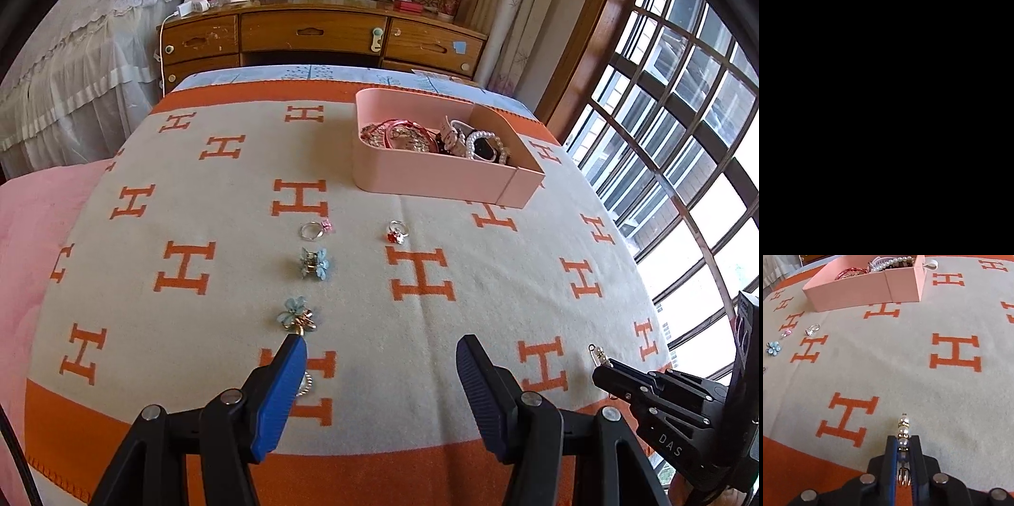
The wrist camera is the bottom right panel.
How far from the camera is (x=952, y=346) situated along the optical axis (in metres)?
0.171

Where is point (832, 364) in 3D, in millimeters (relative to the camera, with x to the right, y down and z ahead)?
(-60, -17, 198)

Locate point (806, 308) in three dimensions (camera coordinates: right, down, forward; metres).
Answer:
(-0.146, -0.129, 0.301)

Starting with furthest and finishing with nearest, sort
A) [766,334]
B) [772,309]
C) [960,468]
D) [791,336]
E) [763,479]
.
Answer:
[772,309] → [766,334] → [791,336] → [763,479] → [960,468]

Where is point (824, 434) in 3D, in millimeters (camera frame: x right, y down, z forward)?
(-56, 46, 153)

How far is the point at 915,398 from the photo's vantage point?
150 millimetres

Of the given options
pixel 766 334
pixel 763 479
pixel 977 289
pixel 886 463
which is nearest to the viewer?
pixel 886 463

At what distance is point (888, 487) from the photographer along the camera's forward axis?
0.067 meters

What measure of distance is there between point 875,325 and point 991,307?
0.142 meters

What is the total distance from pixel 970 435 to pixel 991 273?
26.7cm

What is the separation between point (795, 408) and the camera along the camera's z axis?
0.179 metres

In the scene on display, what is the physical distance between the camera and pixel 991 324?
176 millimetres

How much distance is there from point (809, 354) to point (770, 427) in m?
0.099

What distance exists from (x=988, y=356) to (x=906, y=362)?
0.252 feet

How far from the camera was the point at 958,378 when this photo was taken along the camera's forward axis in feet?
0.494

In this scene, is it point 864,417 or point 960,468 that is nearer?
point 960,468

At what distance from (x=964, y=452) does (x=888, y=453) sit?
0.059 metres

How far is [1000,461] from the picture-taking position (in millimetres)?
105

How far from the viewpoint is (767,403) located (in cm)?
19.5

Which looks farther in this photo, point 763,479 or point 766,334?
point 766,334

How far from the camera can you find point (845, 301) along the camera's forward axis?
0.251 metres

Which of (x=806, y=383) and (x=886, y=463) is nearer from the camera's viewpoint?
(x=886, y=463)

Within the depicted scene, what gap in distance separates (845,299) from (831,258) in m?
0.381
